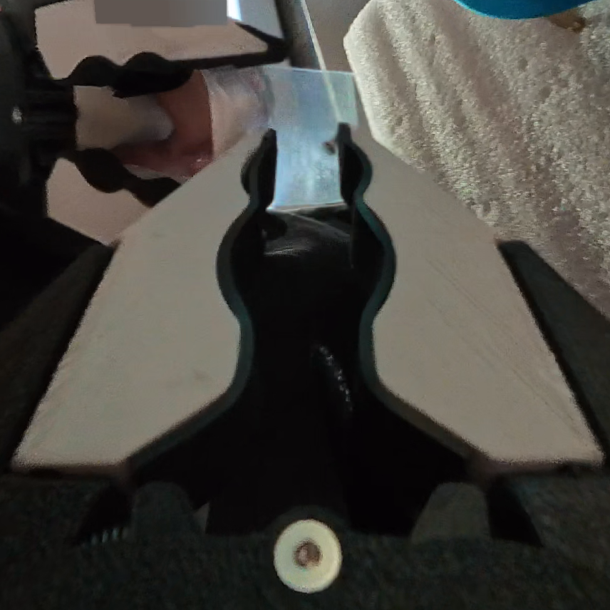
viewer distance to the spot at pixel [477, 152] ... 200 mm
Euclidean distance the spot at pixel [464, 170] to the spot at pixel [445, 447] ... 157 mm
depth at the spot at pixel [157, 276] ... 89 mm
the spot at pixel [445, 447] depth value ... 69 mm
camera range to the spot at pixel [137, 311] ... 84 mm
